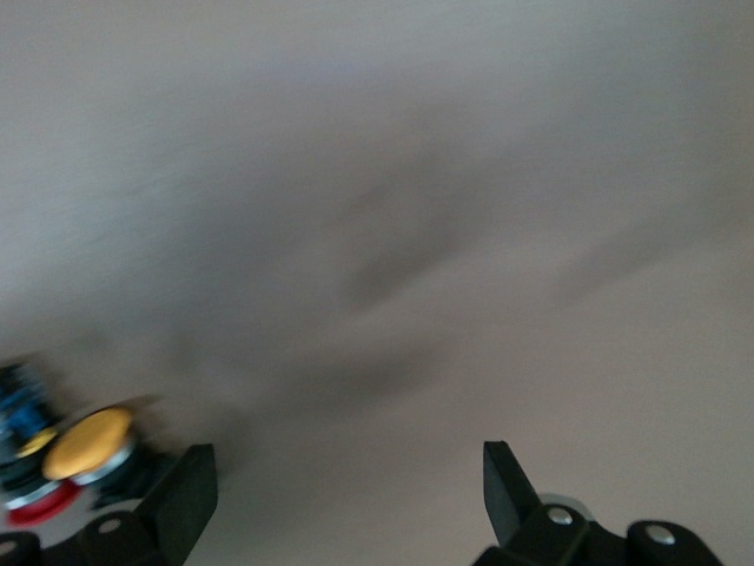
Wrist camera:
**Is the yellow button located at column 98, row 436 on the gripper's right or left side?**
left

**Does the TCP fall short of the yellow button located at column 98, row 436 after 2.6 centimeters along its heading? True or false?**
true

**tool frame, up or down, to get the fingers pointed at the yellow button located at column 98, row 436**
down

